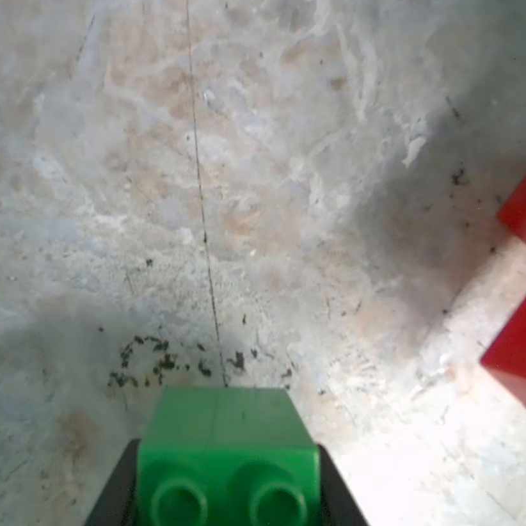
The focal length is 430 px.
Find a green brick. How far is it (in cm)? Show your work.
Pixel: (226, 482)
Endpoints: (136, 487), (319, 487)
Size in the image = 319 - 136 = 183 px
Real size ~ 3.2 cm
Distance from the camera = focal length * real size / size in the image = 430 * 3.2 / 183 = 7.5 cm
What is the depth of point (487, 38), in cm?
14.7
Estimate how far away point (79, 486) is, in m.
0.129
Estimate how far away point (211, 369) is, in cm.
13.3
